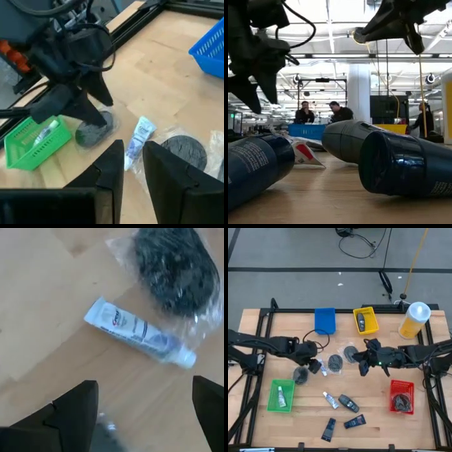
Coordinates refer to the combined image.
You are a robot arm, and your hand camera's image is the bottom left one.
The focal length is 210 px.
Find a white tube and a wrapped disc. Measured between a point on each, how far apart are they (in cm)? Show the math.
White tube: pixel (139, 334), depth ≈ 16.4 cm
Wrapped disc: pixel (177, 267), depth ≈ 19.1 cm
Offset in the image plane ≈ 7.3 cm
Depth offset = 19.1 − 16.4 = 2.7 cm
Distance = √(offset in the image plane² + depth offset²) = √(7.3² + 2.7²) = 7.8 cm
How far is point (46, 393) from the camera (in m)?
0.169
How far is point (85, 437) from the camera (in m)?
0.083
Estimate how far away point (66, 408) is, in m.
0.071
